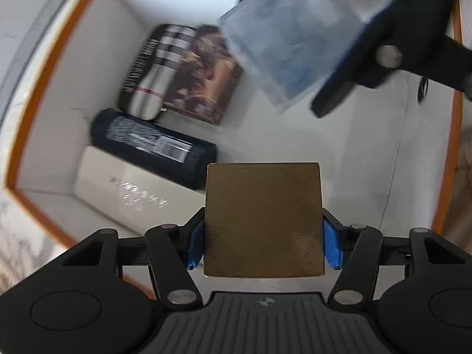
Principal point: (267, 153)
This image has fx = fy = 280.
What are the camera-frame x, y, z coordinates of the dark cylinder, in centimeters? The axes are x right, y down, z forward.
Answer: (-9.2, -0.2, 22.5)
